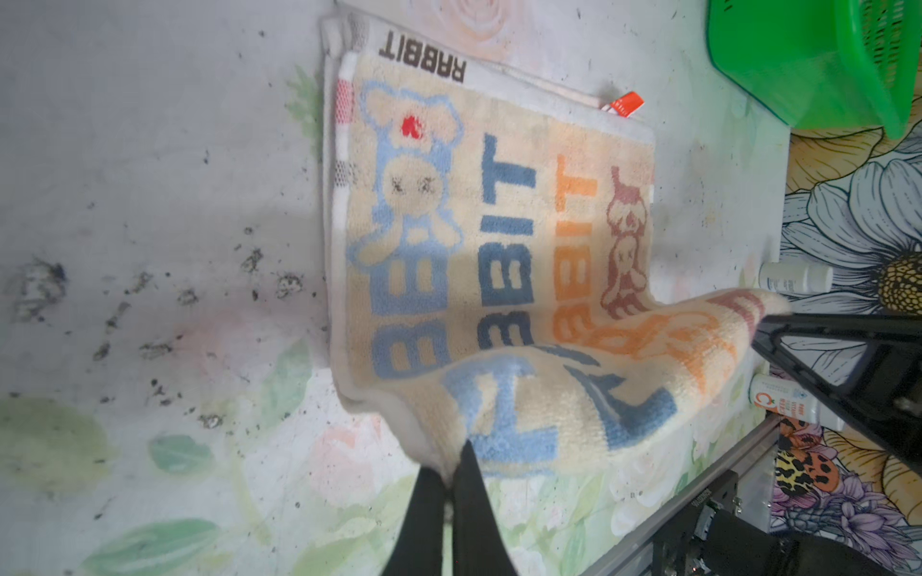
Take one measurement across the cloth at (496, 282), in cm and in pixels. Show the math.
True span ≈ 20.9 cm
Edge pixels: (329, 217), (730, 375)
Span in pixels = √((730 - 329)² + (375 - 217)²) = 431 px
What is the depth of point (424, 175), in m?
0.159
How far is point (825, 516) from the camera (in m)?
0.518
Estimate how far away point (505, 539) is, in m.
0.218
